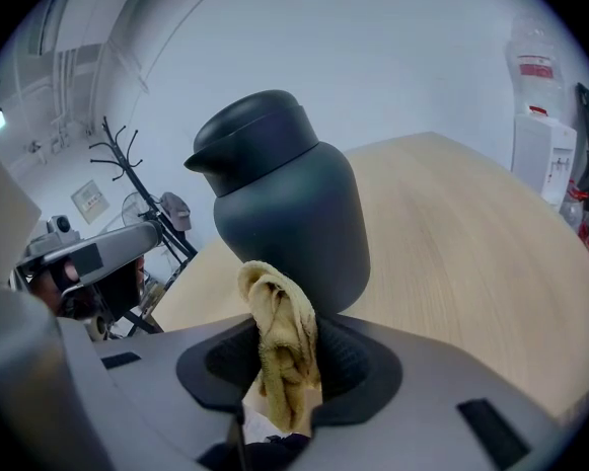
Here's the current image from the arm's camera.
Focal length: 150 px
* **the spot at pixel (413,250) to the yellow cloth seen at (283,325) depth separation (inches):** 3.8
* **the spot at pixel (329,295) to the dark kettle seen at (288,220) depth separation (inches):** 1.5
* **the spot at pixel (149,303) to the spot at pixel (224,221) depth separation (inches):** 78.6
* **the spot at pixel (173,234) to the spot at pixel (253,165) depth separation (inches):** 32.4
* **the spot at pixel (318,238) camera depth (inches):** 3.9
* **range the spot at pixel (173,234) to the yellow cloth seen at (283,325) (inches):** 45.8
